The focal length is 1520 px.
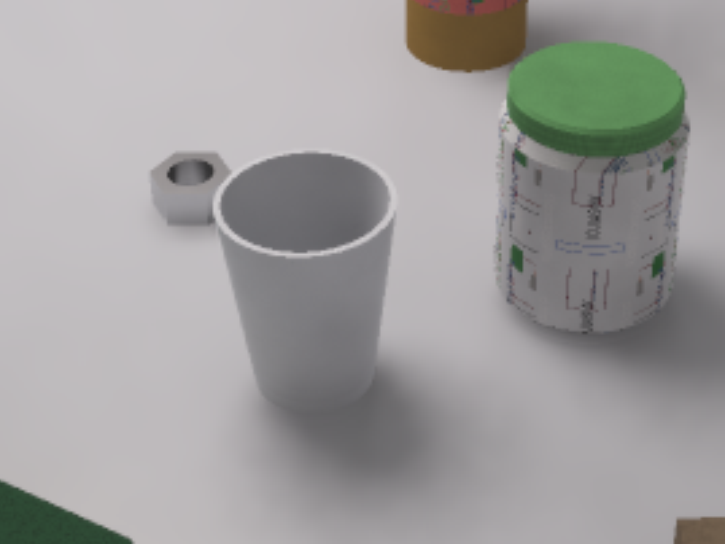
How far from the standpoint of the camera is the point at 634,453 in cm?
66.8

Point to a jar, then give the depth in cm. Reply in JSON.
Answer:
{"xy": [588, 187], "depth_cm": 67.0}

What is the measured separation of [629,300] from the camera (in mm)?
714

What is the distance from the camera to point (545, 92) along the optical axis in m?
0.682

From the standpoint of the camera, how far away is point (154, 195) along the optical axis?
814 mm

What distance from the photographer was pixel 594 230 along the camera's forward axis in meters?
0.685

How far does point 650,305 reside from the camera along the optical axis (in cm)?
72.5

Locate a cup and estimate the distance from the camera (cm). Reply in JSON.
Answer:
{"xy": [316, 294], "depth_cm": 64.0}

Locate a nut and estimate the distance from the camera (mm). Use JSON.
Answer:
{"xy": [187, 187], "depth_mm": 799}

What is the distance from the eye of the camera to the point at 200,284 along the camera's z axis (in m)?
0.768
